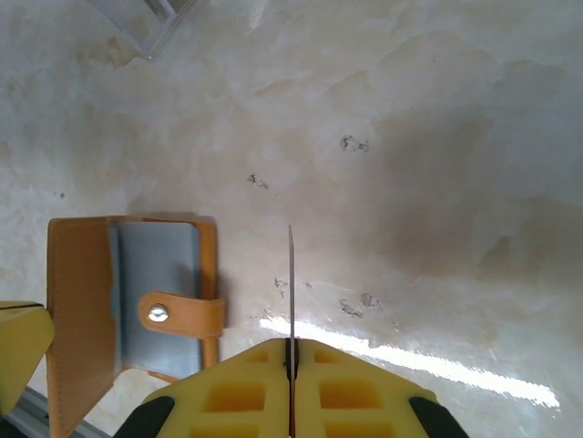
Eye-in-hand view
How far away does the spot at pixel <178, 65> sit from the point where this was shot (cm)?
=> 20.5 cm
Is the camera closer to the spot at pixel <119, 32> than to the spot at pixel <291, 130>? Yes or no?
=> No
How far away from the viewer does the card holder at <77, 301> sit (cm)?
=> 17.8 cm
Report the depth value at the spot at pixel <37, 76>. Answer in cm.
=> 27.5 cm
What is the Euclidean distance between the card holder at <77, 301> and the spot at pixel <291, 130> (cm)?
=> 13.6 cm
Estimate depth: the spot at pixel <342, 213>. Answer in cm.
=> 16.5 cm
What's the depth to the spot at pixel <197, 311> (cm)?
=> 18.4 cm
